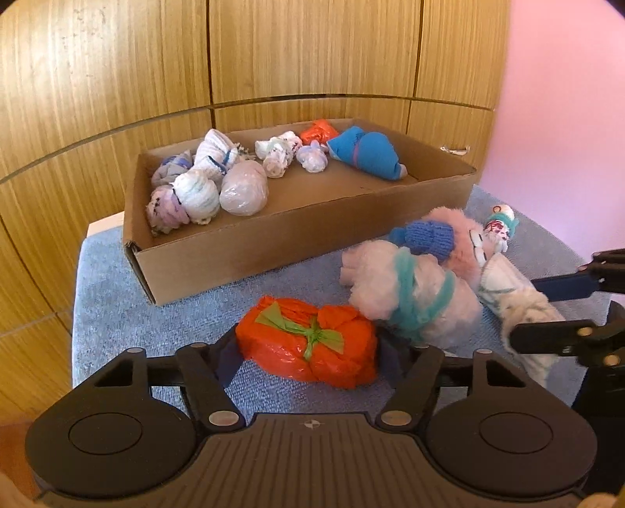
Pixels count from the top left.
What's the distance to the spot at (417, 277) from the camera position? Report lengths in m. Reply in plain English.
The picture puts the spot at (417, 277) at a depth of 0.135 m.
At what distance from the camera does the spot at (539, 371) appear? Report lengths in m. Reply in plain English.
In this image, the depth of the spot at (539, 371) is roughly 0.124 m.
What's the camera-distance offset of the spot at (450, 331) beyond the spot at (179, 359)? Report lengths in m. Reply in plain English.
Along the viewing axis, the spot at (450, 331) lies beyond the spot at (179, 359) by 0.046 m.
